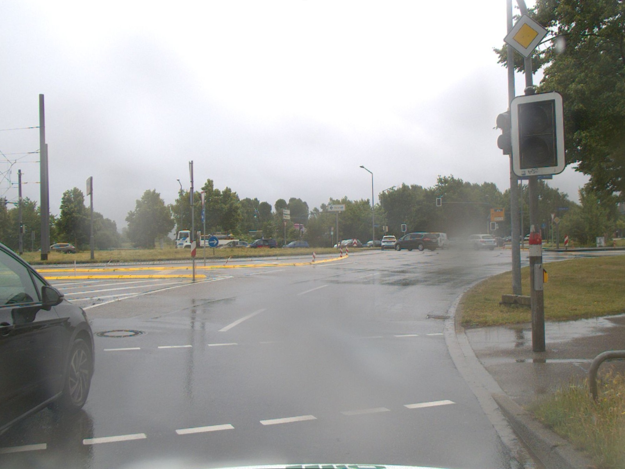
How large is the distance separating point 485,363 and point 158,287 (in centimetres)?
1178

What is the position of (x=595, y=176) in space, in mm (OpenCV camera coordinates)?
(10711, -2098, 24100)

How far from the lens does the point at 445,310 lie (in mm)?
12900

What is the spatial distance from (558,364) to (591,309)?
469cm

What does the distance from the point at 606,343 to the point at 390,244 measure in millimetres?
60406

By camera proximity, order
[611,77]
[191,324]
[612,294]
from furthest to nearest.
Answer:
[191,324] > [611,77] > [612,294]

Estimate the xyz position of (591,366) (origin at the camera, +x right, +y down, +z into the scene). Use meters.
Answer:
(3.15, 1.42, 7.19)

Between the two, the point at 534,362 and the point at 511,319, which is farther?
the point at 511,319

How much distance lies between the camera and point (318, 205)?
149 ft

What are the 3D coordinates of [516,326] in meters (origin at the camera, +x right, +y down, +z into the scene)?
(3.47, 1.50, 10.81)

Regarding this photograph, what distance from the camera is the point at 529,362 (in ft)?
24.7

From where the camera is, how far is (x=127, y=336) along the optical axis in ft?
31.3

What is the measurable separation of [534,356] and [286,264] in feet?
68.9

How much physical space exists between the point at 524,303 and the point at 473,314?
133cm

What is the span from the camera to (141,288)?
17.7m

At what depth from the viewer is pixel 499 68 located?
8391mm

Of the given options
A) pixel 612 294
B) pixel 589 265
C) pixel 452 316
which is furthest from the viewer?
pixel 589 265

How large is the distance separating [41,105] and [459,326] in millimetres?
30024

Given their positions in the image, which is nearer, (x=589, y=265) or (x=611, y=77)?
(x=611, y=77)

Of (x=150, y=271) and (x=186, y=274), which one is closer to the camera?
(x=186, y=274)

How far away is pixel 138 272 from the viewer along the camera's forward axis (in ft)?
81.2

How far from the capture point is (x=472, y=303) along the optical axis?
13.0m

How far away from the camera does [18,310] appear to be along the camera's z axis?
14.4 ft
